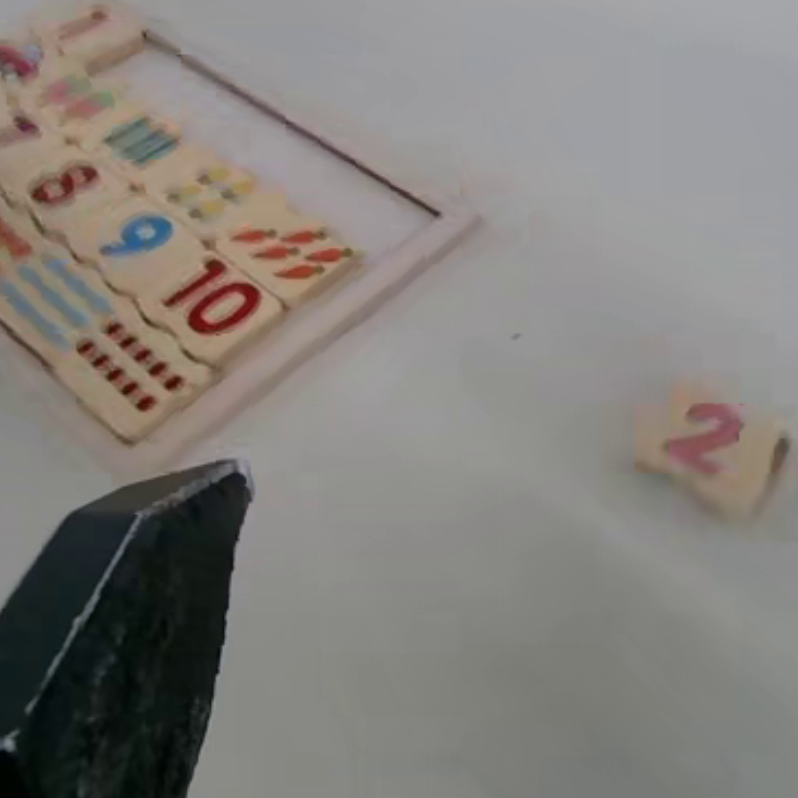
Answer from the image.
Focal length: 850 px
I'd like to know the width of the small tile seen at <714, 448>. Looks like 1.3 in.
How much distance separates the camera from the puzzle board? Estimated at 9.7 in.
Find the depth of the small tile seen at <714, 448>. The small tile seen at <714, 448> sits about 8.1 in away.
